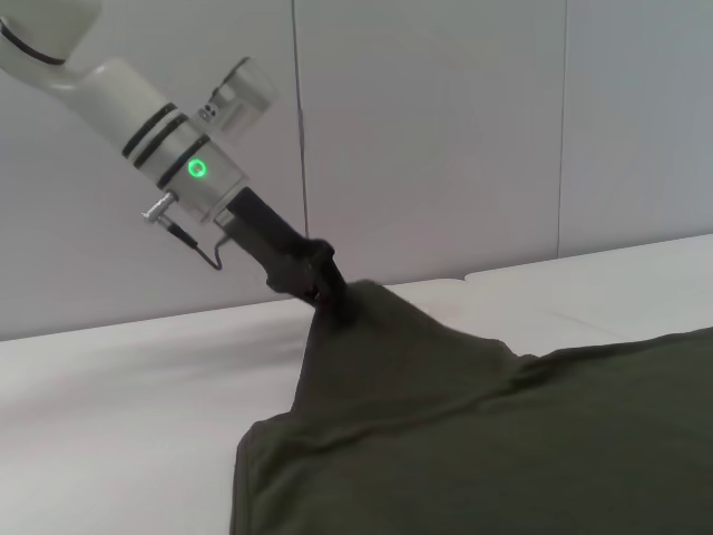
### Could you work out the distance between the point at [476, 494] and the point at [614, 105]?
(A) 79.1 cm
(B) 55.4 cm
A

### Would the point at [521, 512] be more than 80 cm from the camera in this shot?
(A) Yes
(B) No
B

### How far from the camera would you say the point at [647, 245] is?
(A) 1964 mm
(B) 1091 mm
B

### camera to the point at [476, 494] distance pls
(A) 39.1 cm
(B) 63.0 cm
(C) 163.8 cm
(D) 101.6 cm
A

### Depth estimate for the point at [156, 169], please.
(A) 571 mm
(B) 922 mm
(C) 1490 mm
A

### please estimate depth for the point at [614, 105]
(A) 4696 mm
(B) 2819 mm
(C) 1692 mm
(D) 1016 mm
D

